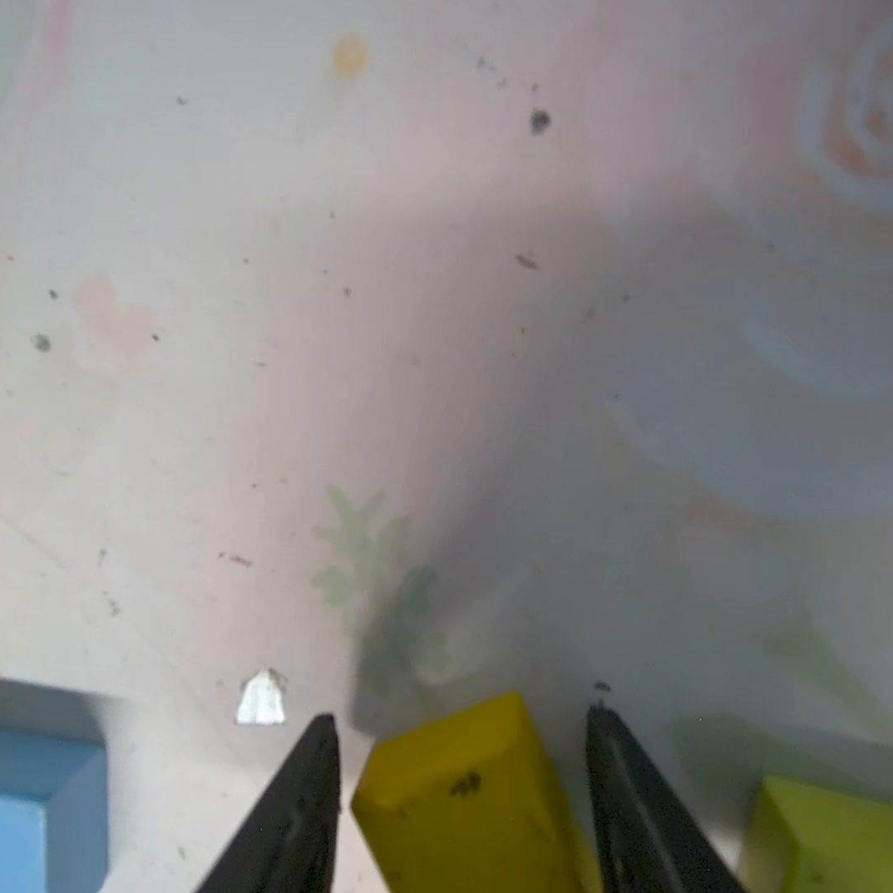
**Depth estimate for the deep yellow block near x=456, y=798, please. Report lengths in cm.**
8.5

